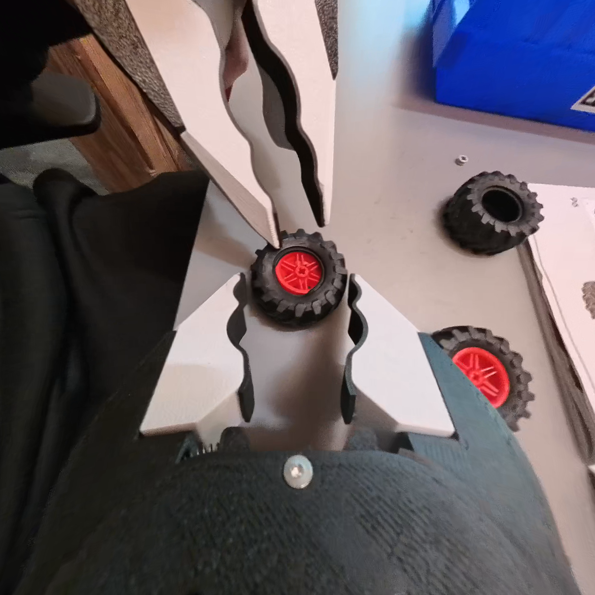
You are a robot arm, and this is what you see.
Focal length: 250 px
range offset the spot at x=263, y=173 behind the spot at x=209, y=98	9.5 cm
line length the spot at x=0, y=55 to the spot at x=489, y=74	36.1 cm
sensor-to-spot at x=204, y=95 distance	9.6 cm
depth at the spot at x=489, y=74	20.2 cm
